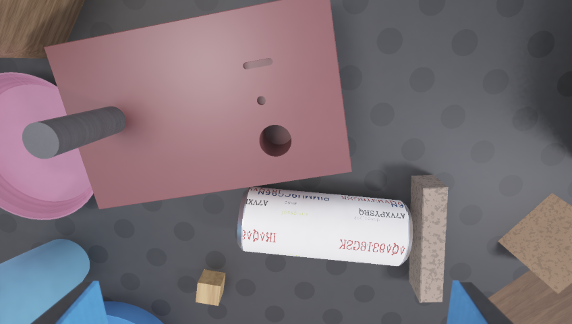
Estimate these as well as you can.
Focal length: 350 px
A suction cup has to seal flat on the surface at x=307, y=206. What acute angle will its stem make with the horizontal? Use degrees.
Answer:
33
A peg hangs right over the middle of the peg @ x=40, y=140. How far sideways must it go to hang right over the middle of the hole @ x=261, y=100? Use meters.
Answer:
0.11
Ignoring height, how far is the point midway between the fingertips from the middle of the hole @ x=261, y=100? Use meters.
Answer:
0.05
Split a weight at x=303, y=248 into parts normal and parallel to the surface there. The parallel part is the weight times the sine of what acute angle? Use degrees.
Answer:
19
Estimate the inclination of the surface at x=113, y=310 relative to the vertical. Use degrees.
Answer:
3
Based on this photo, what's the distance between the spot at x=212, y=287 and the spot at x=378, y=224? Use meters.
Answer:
0.16
